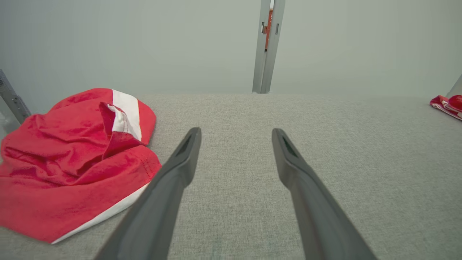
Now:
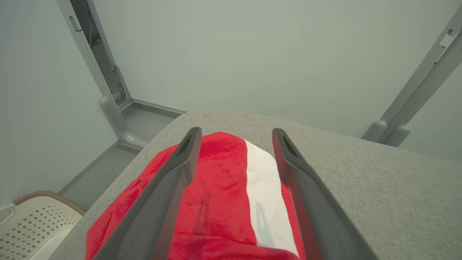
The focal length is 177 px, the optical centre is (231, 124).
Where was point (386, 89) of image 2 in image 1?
[244, 68]
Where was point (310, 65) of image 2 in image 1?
[190, 60]
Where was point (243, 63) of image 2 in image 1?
[141, 69]
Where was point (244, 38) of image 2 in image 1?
[134, 48]
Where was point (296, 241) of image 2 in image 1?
[141, 124]
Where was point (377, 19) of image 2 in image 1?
[218, 22]
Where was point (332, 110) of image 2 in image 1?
[219, 91]
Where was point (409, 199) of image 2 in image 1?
[223, 104]
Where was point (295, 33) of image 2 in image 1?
[170, 39]
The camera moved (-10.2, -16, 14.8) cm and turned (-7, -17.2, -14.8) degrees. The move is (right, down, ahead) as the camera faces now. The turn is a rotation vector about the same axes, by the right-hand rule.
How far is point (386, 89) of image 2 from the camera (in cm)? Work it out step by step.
In image 1: (244, 68)
Lens distortion: too large to triangulate
Estimated depth: about 46.1 cm
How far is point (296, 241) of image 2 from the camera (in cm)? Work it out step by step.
In image 1: (141, 124)
Lens distortion: small
Without the rotation = (141, 124) rotated by (7, 17.2, 14.8) degrees = (205, 89)
Disparity in y = 89 - 241 = -152 px
Pixels from centre = 89 - 124 = -35 px
Depth = (focal length * move down - pixels from centre * move ahead) / disparity = (177 * (-16) - (-35) * 14.8) / (-152) = (-2832 - (-518)) / (-152) = -2314 / (-152) = 15.2 cm
